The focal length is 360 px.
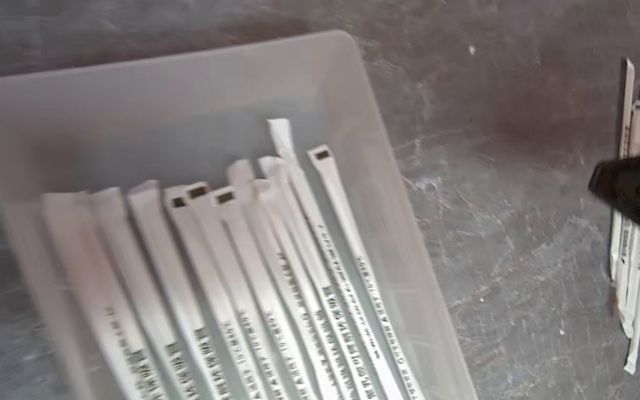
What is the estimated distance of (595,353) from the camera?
0.985ft

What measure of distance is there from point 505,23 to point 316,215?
265mm

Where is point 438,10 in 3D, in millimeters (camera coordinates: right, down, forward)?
(104, -150, 315)

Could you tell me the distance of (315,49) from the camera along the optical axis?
0.217 metres

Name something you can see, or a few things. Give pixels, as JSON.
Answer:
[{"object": "storage box", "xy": [162, 69]}]

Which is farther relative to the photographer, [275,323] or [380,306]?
[380,306]

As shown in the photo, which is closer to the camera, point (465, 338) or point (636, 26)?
point (465, 338)

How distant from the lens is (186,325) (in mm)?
198

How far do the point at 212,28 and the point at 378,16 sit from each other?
0.415 feet

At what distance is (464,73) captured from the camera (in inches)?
12.25

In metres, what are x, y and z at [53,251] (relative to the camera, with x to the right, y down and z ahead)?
(-0.133, 0.026, 0.195)

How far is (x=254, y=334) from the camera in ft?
0.674

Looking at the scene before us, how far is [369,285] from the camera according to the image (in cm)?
23.5

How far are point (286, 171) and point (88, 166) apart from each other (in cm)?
10.6

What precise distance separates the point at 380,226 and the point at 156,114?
0.490ft

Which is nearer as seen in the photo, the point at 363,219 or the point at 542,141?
the point at 363,219

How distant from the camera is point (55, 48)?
220 millimetres

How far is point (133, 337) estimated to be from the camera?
18.6cm
